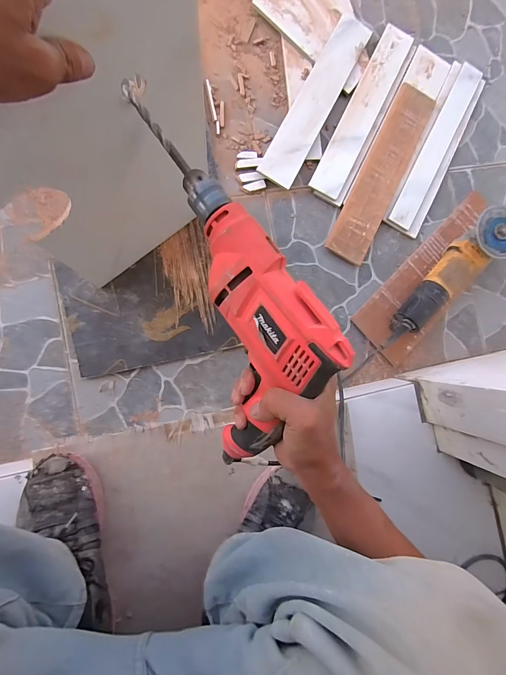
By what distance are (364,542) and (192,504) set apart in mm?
299

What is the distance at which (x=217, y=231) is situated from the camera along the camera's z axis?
279 millimetres

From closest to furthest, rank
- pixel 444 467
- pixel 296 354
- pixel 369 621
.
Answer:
pixel 369 621, pixel 296 354, pixel 444 467

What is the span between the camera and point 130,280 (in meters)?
0.59

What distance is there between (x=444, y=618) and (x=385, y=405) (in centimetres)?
43.7

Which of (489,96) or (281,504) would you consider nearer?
(281,504)

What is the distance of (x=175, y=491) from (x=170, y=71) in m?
0.52

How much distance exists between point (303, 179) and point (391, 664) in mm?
678

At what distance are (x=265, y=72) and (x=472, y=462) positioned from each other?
0.79 metres

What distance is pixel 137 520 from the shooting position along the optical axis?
504 mm

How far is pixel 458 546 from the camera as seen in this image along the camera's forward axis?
23.88 inches

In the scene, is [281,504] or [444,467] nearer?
[281,504]

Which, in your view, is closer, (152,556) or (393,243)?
(152,556)

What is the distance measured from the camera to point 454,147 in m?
0.71

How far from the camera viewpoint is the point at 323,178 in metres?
0.65

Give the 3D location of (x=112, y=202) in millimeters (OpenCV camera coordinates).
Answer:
(-171, -164, 409)

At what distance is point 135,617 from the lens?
50.5 centimetres

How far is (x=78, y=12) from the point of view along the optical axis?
0.23 meters

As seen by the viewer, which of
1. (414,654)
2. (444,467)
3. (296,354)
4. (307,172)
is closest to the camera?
(414,654)

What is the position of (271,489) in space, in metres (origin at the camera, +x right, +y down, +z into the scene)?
(0.028, 0.226, 0.501)

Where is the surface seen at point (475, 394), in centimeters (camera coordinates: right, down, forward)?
(30.7, 7.9, 46.3)

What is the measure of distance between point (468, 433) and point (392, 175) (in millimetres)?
498

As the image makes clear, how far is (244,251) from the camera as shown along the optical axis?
0.27 m
